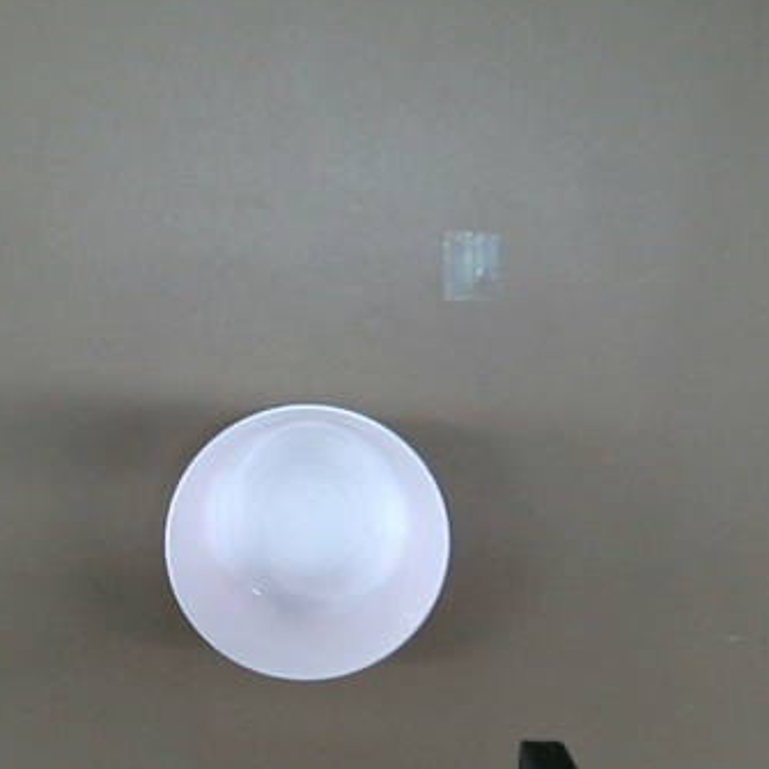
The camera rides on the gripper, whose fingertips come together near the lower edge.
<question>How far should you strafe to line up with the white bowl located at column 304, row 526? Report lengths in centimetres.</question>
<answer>0.5cm right.</answer>
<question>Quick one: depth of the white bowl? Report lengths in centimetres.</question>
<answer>Roughly 41.8cm.</answer>
